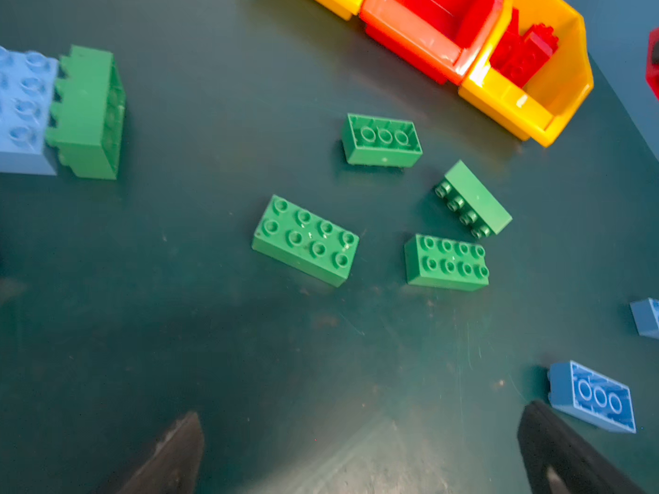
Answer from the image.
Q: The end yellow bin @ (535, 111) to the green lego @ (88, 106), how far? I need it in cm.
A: About 37.7 cm
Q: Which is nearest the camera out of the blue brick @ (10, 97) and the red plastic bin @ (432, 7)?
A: The blue brick
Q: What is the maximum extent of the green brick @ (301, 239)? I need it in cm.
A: About 6.2 cm
